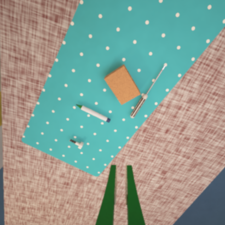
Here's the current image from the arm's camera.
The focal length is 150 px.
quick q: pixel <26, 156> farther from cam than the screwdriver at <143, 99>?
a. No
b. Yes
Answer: b.
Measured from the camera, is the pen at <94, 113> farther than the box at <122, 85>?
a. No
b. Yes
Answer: b.
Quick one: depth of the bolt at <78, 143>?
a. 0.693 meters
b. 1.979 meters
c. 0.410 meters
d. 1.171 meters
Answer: c.
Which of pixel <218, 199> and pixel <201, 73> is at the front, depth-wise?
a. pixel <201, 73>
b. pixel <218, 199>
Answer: a.
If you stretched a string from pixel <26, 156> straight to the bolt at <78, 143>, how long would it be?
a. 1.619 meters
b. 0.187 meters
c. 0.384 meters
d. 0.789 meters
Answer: b.
